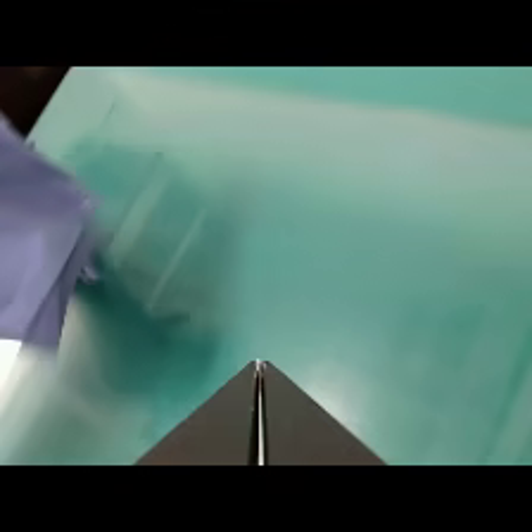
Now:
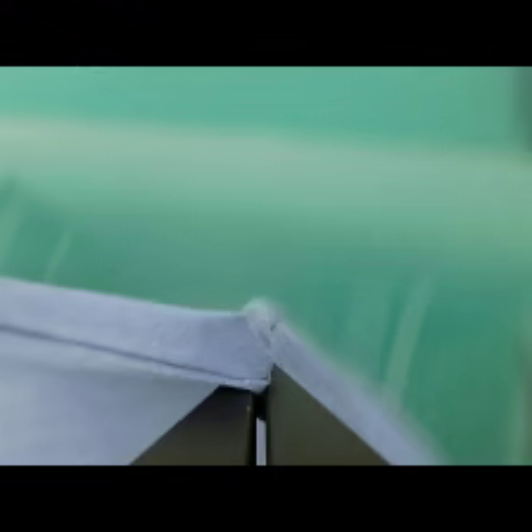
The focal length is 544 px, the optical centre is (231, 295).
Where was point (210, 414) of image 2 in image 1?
on the gripper
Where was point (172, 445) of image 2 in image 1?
on the gripper
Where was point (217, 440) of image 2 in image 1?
on the gripper
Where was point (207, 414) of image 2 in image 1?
on the gripper
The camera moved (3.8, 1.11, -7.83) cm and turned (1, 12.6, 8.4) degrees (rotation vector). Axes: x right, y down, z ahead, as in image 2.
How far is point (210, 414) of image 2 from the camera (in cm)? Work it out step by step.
In image 1: it moves with the camera, so can't triangulate
Estimated depth ≈ 12.6 cm
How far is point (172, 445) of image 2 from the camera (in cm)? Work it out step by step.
In image 1: it moves with the camera, so can't triangulate
Estimated depth ≈ 11.1 cm
